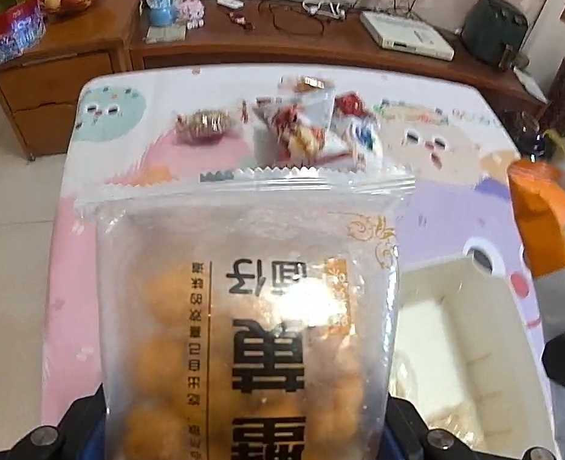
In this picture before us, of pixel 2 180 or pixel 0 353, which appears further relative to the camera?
pixel 2 180

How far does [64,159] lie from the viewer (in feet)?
3.96

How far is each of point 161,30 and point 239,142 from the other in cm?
96.5

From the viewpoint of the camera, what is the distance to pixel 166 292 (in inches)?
3.17

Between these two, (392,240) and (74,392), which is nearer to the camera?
(392,240)

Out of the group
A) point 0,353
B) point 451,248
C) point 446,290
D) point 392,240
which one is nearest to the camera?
point 392,240

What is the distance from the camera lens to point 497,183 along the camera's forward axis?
1.568 feet

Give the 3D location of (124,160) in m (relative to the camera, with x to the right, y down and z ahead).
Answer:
(-0.181, -0.084, 0.402)

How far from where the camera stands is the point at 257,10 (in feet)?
4.13

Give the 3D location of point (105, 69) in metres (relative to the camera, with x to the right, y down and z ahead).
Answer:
(-0.510, -0.495, 0.957)

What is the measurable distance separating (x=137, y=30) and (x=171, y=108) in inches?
34.42

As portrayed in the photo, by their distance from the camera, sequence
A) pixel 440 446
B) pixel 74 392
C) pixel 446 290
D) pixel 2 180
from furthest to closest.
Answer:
pixel 2 180 > pixel 446 290 > pixel 74 392 > pixel 440 446

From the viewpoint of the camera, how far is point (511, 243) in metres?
0.42

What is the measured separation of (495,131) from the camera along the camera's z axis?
54.9 cm

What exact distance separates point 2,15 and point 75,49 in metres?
0.26

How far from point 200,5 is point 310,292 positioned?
137.4cm

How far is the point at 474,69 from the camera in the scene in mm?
1308

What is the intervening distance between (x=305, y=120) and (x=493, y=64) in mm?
1475

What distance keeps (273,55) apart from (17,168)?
1.04 metres

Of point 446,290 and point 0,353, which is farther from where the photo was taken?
point 0,353

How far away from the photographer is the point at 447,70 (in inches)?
48.73

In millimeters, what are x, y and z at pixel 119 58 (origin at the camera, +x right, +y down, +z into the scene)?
(-456, -514, 939)

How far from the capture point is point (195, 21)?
44.64 inches
